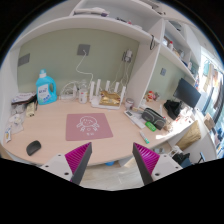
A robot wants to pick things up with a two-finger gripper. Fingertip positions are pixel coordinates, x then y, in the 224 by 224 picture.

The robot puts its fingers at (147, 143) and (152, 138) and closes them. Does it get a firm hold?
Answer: No

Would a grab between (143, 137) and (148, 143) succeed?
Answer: No

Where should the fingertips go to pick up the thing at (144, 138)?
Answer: [[142, 142], [148, 138]]

